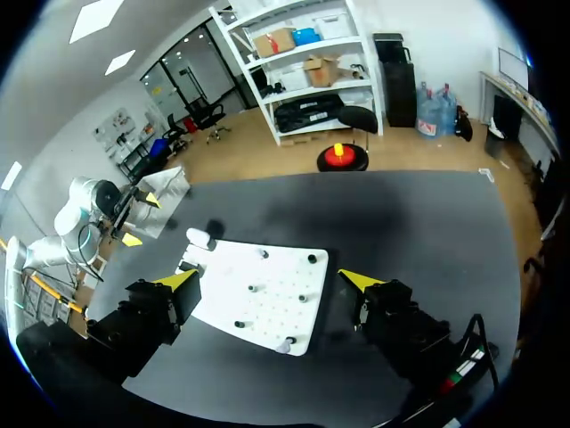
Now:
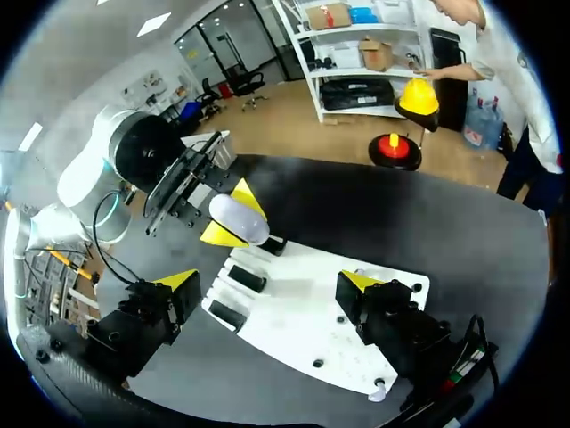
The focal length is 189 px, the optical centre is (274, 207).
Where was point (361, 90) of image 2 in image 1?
[312, 108]
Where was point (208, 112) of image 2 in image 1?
[176, 148]
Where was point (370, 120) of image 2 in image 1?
[325, 136]
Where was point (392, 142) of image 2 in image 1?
[337, 151]
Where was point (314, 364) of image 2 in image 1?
[238, 325]
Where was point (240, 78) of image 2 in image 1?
[203, 112]
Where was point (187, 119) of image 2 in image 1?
[156, 156]
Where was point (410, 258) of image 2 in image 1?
[311, 238]
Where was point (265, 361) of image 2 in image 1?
[209, 330]
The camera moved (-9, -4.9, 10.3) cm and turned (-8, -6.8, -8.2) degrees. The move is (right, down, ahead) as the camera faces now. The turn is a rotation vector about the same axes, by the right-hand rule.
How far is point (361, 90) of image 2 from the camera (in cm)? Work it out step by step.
Same point in image 1: (312, 108)
Lens distortion: too large to triangulate
Depth ≈ 139.8 cm
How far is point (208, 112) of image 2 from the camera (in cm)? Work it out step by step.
Same point in image 1: (176, 148)
Lens distortion: too large to triangulate
Depth ≈ 354.1 cm
